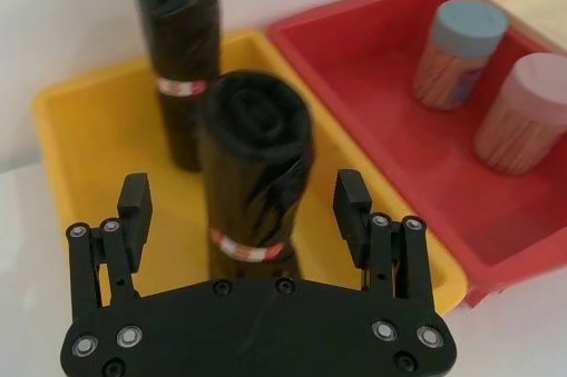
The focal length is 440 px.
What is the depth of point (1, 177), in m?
0.343
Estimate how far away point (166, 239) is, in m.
0.305
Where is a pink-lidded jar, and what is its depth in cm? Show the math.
Pixel: (540, 100)
Edge pixels: (501, 172), (566, 58)
Size in the image = sqrt((566 - 501)^2 + (172 - 58)^2) = 131 px
Physical size ≈ 9.1 cm
Distance = focal length * physical size / size in the image = 440 * 9.1 / 131 = 30.6 cm
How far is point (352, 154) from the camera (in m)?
0.265
